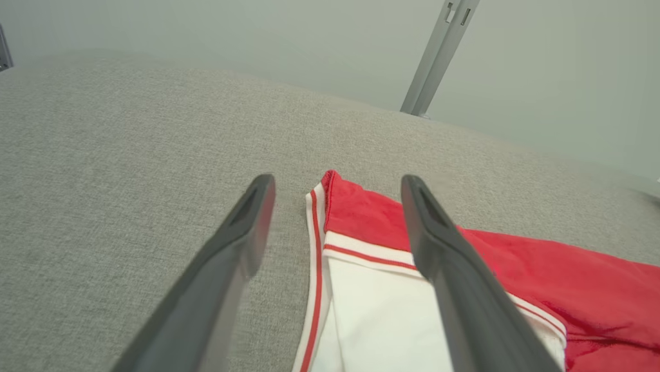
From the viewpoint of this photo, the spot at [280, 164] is 10.6 in away.
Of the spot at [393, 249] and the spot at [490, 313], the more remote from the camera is the spot at [393, 249].
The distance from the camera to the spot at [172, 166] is 9.4 in.
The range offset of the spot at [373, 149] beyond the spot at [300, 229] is 4.0 in.
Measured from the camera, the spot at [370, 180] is 11.2 in away.
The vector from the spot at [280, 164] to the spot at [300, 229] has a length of 2.8 in.
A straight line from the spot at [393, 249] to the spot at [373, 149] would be 5.1 in long.
